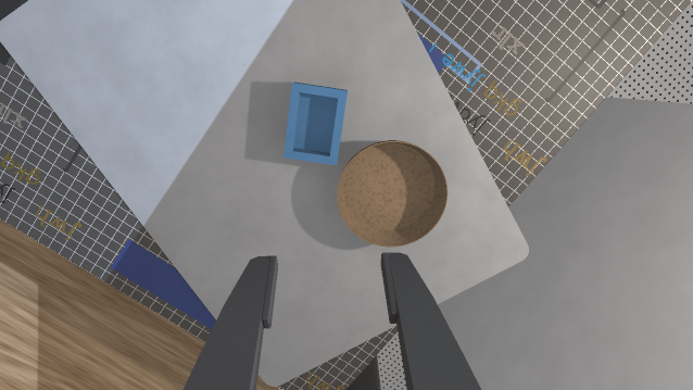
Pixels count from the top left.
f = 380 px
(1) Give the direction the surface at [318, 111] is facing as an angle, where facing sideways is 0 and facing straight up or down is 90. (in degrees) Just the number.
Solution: 90
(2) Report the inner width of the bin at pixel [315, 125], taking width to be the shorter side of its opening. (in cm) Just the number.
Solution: 4.0
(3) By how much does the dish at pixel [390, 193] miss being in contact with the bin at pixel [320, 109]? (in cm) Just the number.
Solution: 0.9
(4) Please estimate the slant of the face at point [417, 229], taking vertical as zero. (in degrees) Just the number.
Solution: 11
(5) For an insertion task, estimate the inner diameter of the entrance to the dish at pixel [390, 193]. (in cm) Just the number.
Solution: 11.8
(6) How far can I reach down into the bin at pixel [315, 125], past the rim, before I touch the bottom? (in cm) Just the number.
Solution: 1.9
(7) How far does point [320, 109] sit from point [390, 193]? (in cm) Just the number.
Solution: 12.7
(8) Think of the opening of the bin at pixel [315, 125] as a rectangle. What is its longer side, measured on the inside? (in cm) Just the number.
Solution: 6.2
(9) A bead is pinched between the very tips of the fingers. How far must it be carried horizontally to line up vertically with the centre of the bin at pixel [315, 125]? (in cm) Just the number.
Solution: 2.8
